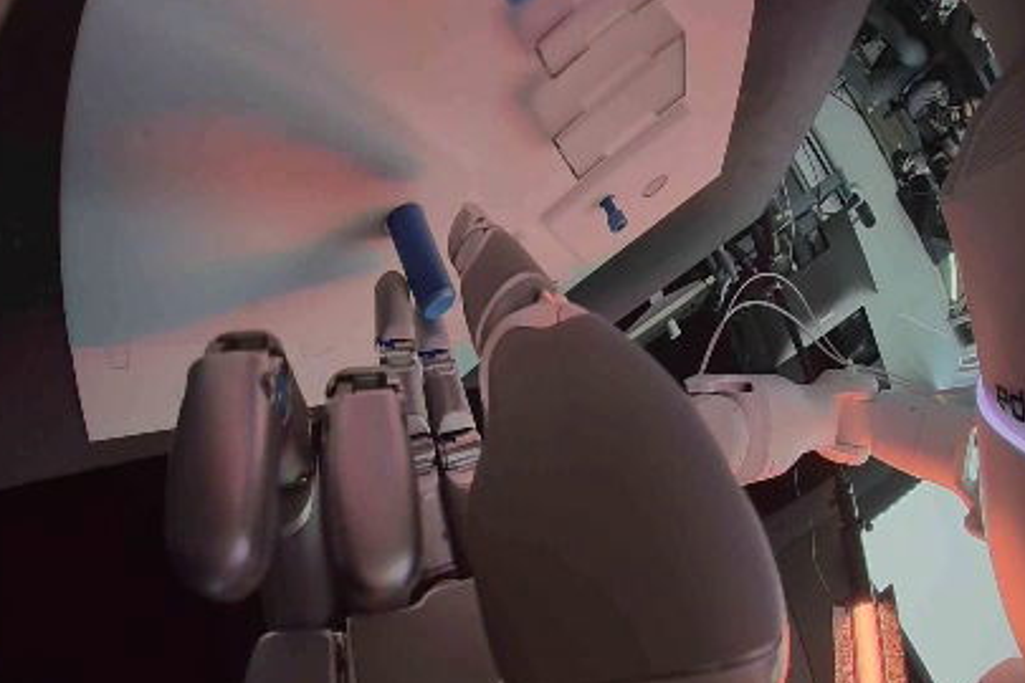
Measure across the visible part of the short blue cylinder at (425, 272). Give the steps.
Real size ≈ 4.4 cm
Endpoints: (400, 206), (441, 315)
Size in pixels = √((441 - 400)² + (315 - 206)²) = 116 px
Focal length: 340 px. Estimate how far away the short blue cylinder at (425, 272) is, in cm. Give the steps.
Distance from the camera = focal length · real size / size in pixels = 340 · 4.4 / 116 = 12.9 cm
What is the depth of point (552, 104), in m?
0.116
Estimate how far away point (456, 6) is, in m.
0.078
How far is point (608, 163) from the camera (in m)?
0.178
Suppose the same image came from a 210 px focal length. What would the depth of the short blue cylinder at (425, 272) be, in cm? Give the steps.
Distance from the camera = focal length · real size / size in pixels = 210 · 4.4 / 116 = 8.0 cm
